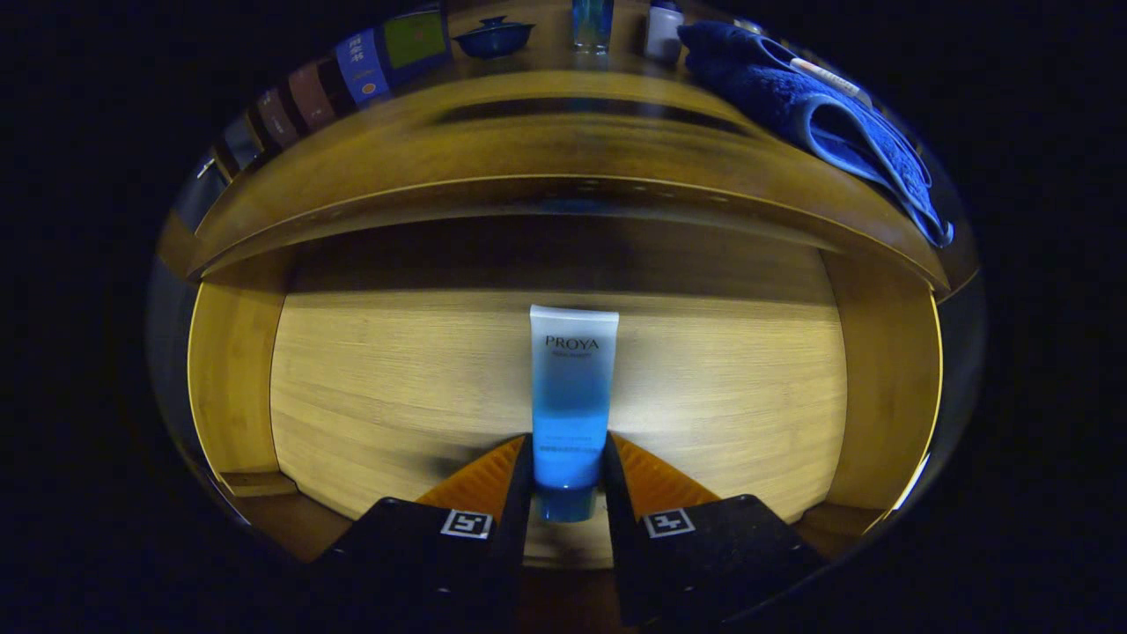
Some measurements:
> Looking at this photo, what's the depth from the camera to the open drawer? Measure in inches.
6.1
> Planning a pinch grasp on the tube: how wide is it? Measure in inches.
1.4
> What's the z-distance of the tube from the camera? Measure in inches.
5.0
